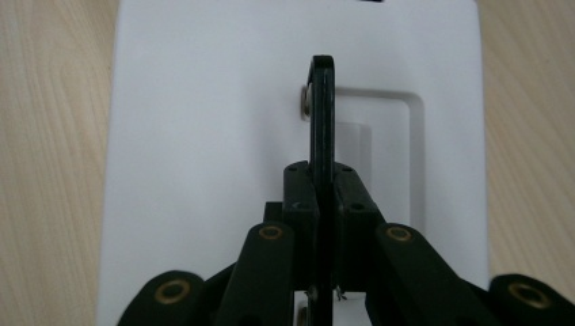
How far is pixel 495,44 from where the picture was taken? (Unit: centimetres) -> around 21.4 cm
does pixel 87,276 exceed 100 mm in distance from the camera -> yes
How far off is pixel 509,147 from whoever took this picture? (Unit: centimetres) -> around 20.4 cm
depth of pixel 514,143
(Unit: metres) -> around 0.205 m
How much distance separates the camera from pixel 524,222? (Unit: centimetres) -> around 19.7 cm
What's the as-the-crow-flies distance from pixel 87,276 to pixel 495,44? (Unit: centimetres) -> around 30.9 cm
